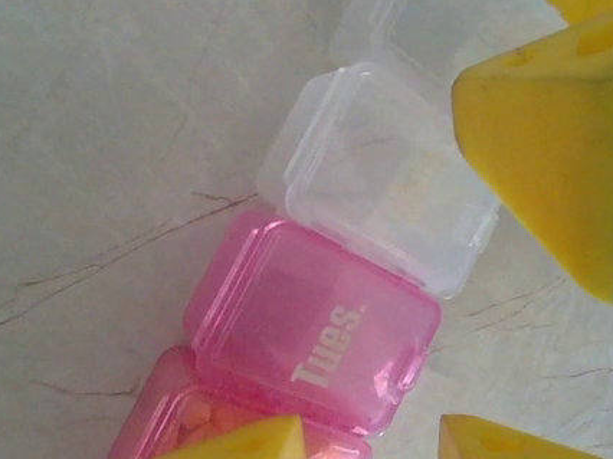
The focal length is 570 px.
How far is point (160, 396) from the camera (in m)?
0.09
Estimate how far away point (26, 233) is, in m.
0.09
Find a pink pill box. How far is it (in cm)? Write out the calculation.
Pixel: (302, 328)
Opposite edges: (265, 410), (350, 252)
Size in pixels = √((350 − 265)² + (410 − 252)²) = 179 px
Real size ≈ 3.0 cm
Depth = focal length × real size ÷ size in pixels = 570 × 3.0 ÷ 179 = 9.6 cm
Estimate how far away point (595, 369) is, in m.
0.16
